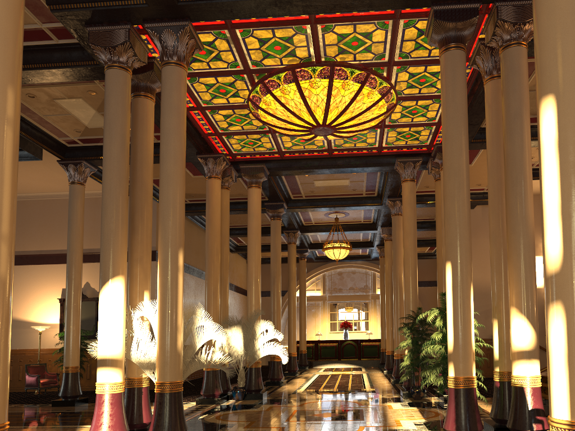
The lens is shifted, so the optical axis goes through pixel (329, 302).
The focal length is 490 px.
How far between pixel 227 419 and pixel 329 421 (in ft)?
6.34

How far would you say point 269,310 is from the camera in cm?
2871

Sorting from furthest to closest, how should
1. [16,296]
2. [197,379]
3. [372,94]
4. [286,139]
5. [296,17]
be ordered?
[197,379] > [16,296] > [286,139] > [372,94] > [296,17]

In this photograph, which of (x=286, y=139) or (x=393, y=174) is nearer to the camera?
(x=286, y=139)

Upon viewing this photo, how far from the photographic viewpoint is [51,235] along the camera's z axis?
1560cm

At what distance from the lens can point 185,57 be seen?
6953 millimetres

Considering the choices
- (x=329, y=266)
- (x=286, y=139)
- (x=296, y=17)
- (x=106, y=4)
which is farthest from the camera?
(x=329, y=266)

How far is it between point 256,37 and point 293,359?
44.5 feet

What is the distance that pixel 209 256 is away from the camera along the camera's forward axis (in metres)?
11.5

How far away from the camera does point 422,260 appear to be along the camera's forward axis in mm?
28371

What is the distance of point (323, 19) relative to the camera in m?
7.23

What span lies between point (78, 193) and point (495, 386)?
415 inches

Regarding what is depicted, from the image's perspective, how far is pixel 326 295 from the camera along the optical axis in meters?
28.3

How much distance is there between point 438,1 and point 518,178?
2.61 metres

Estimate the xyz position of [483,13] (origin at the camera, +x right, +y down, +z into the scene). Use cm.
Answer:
(224, -421, 711)

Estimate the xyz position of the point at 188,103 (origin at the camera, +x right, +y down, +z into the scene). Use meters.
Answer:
(-2.79, -3.96, 9.72)

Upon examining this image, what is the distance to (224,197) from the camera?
492 inches

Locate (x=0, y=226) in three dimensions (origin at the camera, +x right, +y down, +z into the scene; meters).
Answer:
(-2.22, -0.52, 3.32)

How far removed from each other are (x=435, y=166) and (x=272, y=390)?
743 cm

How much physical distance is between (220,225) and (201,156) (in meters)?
1.69

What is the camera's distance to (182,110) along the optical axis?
6.90 metres

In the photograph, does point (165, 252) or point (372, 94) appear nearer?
point (165, 252)

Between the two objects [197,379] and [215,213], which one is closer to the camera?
[215,213]
